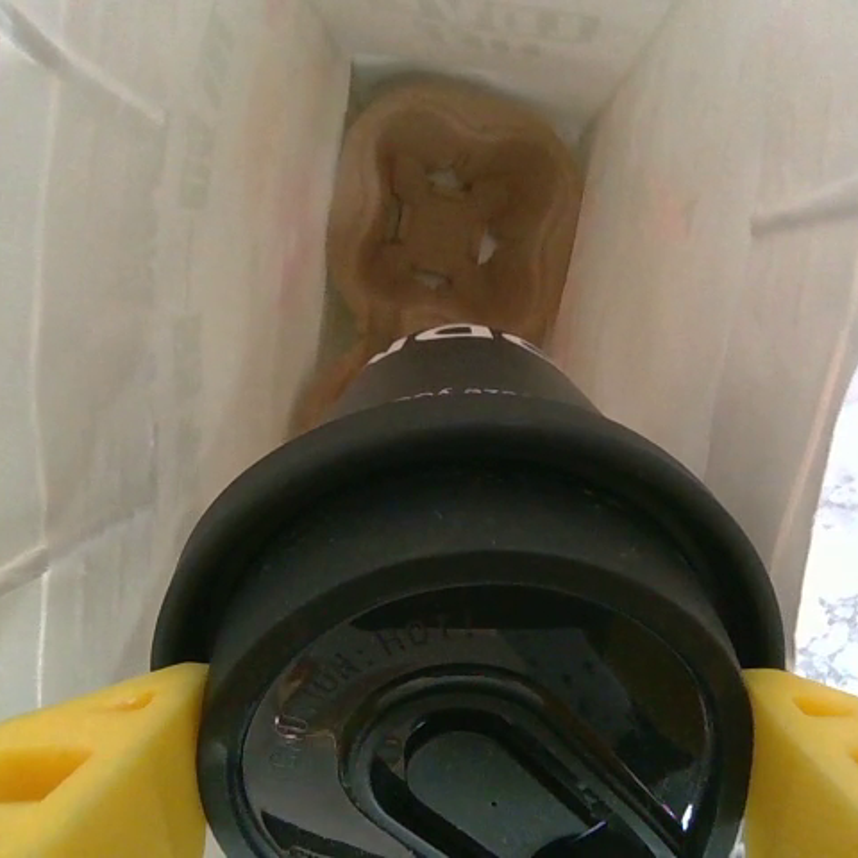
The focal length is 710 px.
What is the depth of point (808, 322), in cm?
11.7
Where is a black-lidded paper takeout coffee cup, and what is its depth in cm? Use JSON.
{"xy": [476, 617], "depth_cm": 7.8}
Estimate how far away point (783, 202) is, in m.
0.13
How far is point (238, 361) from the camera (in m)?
0.21
